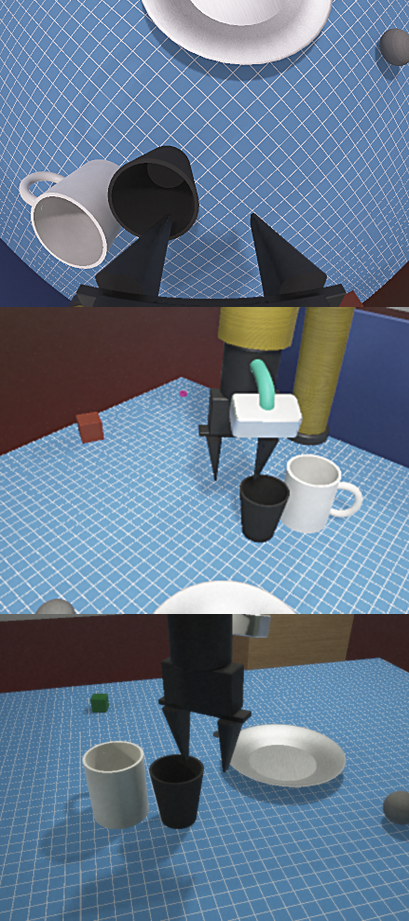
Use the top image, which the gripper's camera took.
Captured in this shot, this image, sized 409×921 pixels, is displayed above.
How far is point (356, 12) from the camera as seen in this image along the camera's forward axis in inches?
7.31

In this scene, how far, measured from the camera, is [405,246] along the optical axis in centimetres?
27.4

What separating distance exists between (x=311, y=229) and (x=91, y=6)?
0.35m

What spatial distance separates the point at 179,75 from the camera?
0.682ft

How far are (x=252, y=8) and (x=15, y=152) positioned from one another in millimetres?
318

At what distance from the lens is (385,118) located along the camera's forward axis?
0.22 meters

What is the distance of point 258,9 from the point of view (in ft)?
0.61

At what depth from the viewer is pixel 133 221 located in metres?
0.17

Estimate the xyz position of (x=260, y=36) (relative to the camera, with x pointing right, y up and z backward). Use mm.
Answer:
(50, 105, -188)

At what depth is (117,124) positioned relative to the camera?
22.0 cm

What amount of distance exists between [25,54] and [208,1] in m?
0.21

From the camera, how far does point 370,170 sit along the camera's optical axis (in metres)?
0.23

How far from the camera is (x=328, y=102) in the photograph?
0.21 m

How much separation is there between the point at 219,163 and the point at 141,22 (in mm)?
158

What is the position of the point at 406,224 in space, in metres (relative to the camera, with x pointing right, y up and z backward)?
(0.318, -0.117, -0.261)

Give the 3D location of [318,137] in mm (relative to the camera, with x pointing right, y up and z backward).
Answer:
(119, 16, -224)

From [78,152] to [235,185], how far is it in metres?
0.17
